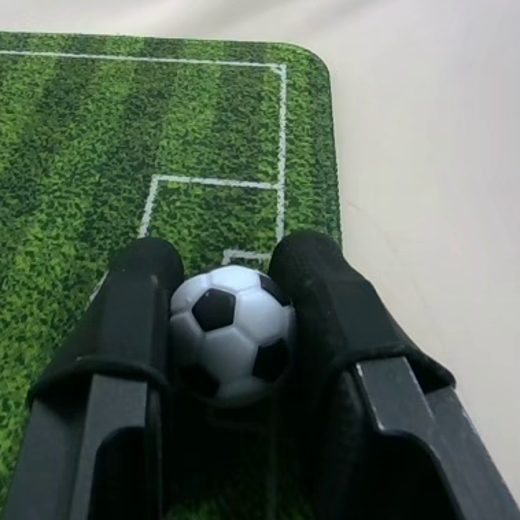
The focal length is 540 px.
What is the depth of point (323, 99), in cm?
13.8
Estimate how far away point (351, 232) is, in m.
0.111
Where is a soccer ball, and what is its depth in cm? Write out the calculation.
Location: (233, 323)
Endpoints: (232, 266), (232, 406)
Span in the image = 406 − 266 = 140 px
True span ≈ 2.1 cm
Depth = focal length × true span / span in the image = 540 × 2.1 / 140 = 8.1 cm
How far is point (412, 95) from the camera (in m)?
0.139
